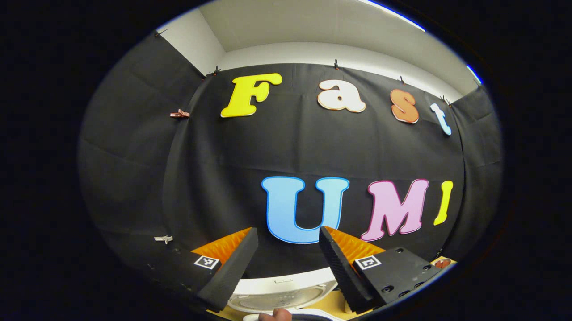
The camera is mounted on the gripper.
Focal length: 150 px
**If you measured straight from the point at [212, 144] to the point at [322, 155] with a ruler, what would you get?**
approx. 48.4 centimeters

**What depth does the camera see the point at [282, 185] at?**
approx. 52.3 centimeters

**The point at [184, 205] to the point at [282, 185], how far?**
approx. 48.9 centimeters

**how far away is the point at [184, 205] from the camera in this shot**
approx. 52.3 centimeters

**Could you estimate how far the point at [360, 140] is from the camera?**
approx. 53.8 centimeters

**the point at [241, 132] further than 20 centimeters from cam**
yes

**If I'm looking through this camera, how far away is the point at [212, 144]?**
approx. 58.7 centimeters

